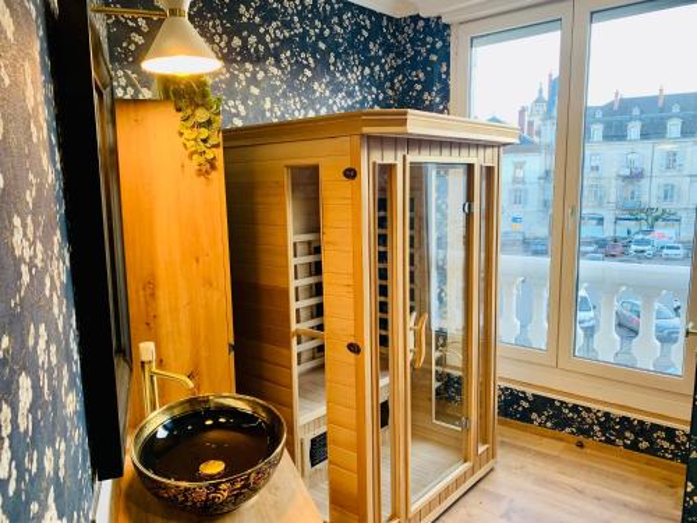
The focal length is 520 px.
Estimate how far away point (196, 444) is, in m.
1.188
